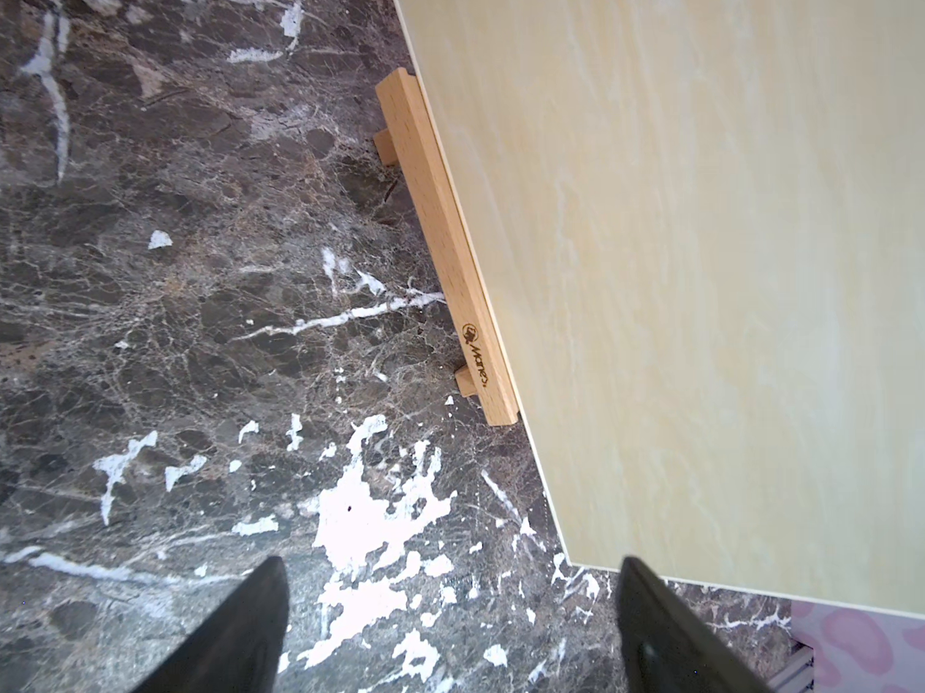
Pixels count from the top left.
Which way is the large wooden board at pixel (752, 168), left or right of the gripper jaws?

right

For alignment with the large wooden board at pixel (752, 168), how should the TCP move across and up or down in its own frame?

right: 11.2 centimetres, up: 7.4 centimetres

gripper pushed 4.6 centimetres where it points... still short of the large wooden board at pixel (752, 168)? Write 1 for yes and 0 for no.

1

